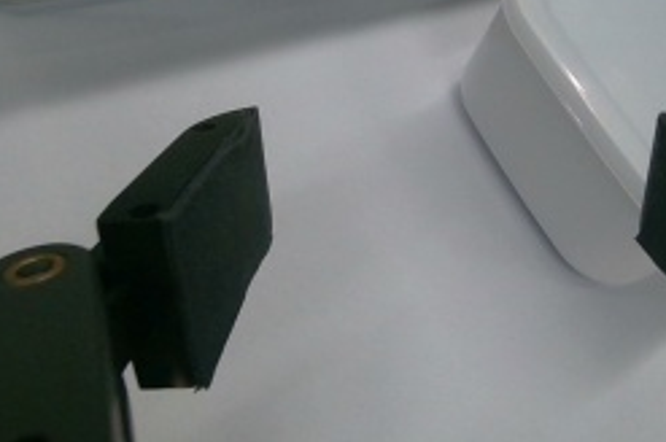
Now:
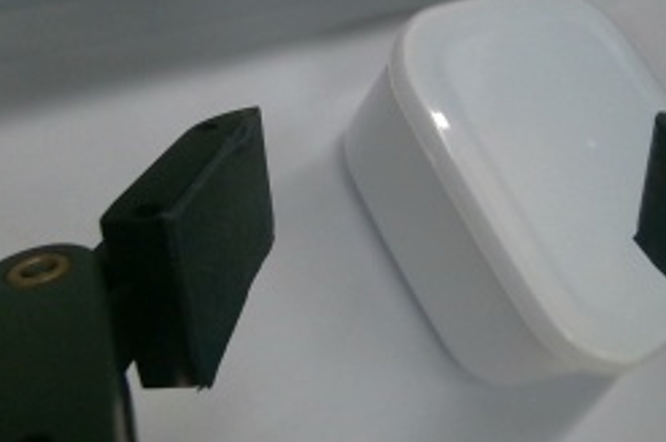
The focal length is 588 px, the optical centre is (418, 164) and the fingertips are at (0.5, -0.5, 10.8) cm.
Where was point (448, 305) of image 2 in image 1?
[560, 214]
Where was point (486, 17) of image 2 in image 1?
out of view
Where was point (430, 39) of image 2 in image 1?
out of view
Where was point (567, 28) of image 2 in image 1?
out of view
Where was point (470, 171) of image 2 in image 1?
[579, 83]
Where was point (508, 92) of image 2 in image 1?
[606, 26]
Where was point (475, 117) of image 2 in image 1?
[581, 44]
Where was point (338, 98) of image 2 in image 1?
[452, 54]
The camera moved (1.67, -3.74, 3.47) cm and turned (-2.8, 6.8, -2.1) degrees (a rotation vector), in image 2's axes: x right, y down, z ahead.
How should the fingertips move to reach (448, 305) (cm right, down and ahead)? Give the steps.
Same point in image 1: (560, 214)
Lens distortion: small
Corrected for the turn = (560, 214) rotated by (2.8, -6.8, 2.1) degrees = (486, 188)
Disparity in y = 188 − 305 = -117 px
Pixels from centre = 188 − 164 = 24 px
Depth = (focal length × move down − pixels from centre × move ahead) / disparity = (588 × (-3.74) − 24 × 3.47) / (-117) = (-2199.12 − 83.28) / (-117) = -2282.4 / (-117) = 19.5 cm
Right of the camera = (x − centre x) × depth / focal length = (448 − 418) × 19.5 / 588 = 1.0 cm
Down from the camera = (y − centre y) × depth / focal length = (305 − 164) × 19.5 / 588 = 4.7 cm
From the fingertips = (right, down, depth) − fingertips = (1.0, 4.7, 19.5) − (0.5, -0.5, 10.8) = (0.5, 5.2, 8.7) cm
Between the fingers? no
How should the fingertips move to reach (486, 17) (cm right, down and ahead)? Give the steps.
Same point in image 1: out of view, so can't triangulate
Estimated depth ≈ 19.6 cm
Right of the camera = (x − centre x) × depth / focal length = (486 − 418) × 19.6 / 588 = 2.3 cm
Down from the camera = (y − centre y) × depth / focal length = (17 − 164) × 19.6 / 588 = -4.9 cm
From the fingertips = (right, down, depth) − fingertips = (2.3, -4.9, 19.6) − (0.5, -0.5, 10.8) = (1.8, -4.4, 8.8) cm
Between the fingers? no
